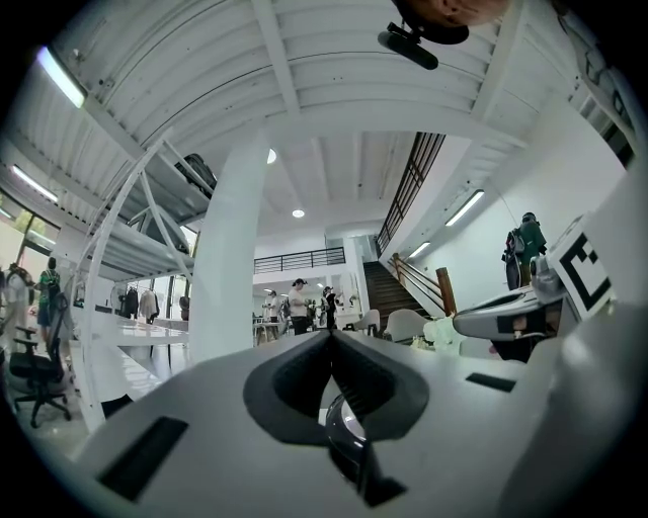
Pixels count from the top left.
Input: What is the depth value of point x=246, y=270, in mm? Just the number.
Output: 787
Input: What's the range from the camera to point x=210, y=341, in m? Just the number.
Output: 0.508
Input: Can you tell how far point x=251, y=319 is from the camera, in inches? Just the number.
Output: 29.4
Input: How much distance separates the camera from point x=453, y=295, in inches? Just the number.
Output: 87.3
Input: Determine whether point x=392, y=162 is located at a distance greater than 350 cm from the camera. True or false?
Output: true
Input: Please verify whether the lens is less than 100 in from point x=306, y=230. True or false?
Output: false
